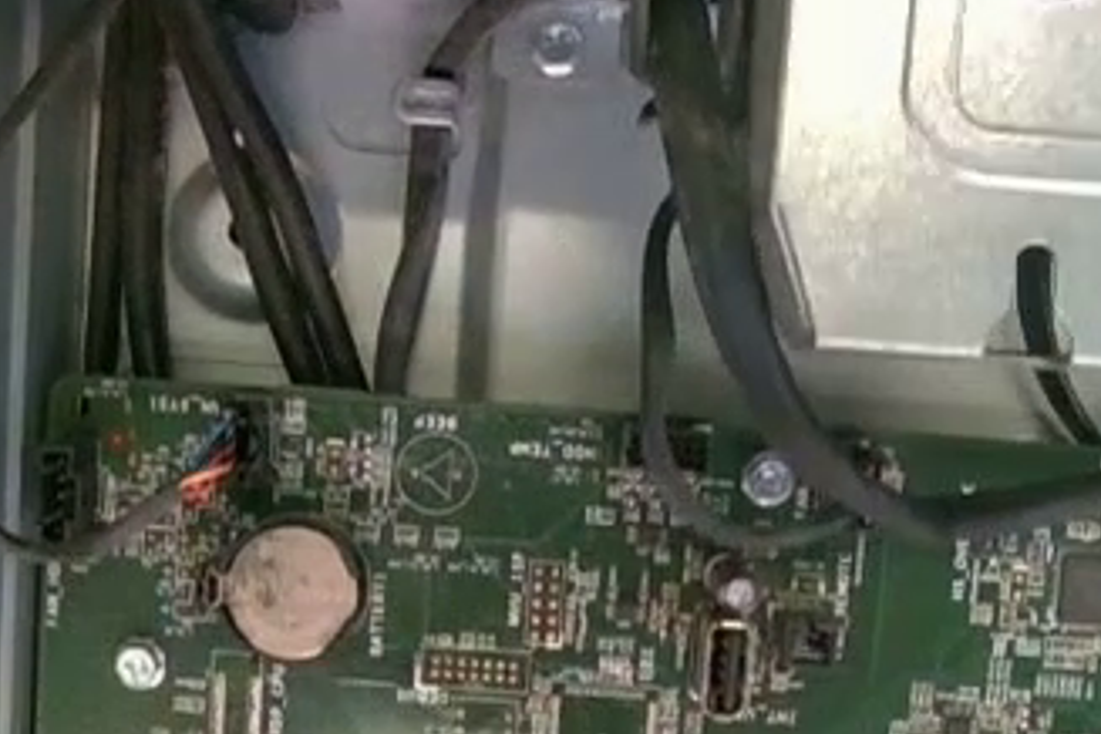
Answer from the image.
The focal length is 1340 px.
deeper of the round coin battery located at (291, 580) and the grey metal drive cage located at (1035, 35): the round coin battery
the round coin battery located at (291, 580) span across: 2.1 cm
